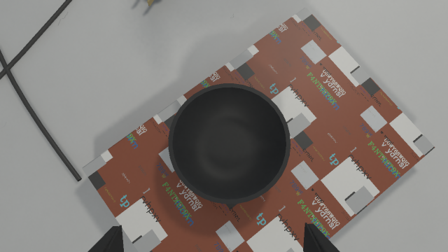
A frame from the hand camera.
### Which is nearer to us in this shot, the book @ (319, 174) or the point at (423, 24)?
The book @ (319, 174)

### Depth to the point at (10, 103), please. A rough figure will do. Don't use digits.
Two hundred seventy-seven millimetres

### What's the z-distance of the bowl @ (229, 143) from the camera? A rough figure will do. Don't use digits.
Two hundred forty-three millimetres

